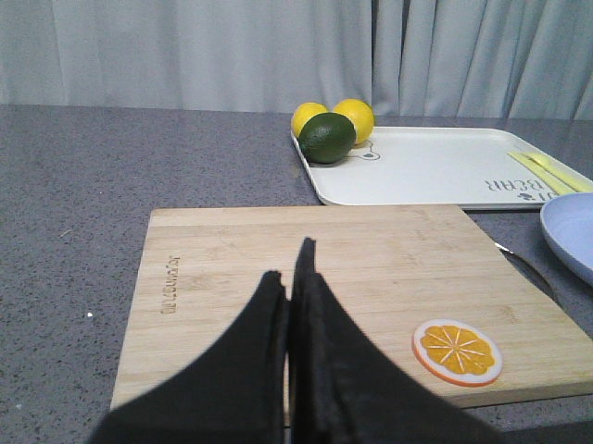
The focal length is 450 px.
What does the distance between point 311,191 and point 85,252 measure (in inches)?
10.03

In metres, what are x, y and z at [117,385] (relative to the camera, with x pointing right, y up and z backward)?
(-0.105, -0.107, -0.267)

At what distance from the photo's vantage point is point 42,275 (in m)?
0.375

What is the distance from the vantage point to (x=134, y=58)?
73.8 centimetres

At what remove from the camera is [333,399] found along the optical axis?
6.8cm

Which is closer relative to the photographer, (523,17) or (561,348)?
(561,348)

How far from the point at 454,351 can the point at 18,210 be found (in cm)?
42.5

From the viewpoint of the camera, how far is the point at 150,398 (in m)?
0.062

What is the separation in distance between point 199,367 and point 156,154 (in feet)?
1.891

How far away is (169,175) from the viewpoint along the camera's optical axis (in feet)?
1.829

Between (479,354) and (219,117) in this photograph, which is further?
(219,117)

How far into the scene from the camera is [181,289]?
0.346 meters

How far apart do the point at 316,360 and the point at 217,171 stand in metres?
0.512

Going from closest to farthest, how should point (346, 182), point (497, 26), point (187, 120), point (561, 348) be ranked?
point (561, 348)
point (346, 182)
point (187, 120)
point (497, 26)

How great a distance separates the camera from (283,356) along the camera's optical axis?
97 mm

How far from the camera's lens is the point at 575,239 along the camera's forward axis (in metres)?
0.482

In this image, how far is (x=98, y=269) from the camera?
386 millimetres

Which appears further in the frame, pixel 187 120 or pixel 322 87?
pixel 322 87

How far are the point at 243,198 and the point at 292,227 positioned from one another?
101 mm

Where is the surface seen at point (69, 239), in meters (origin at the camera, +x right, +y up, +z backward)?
(-0.210, -0.035, -0.423)

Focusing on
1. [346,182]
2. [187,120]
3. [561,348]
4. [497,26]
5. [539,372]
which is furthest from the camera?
[497,26]

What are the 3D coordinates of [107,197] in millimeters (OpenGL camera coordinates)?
(-206, 4, -497)

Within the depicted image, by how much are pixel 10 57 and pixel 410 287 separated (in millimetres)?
695
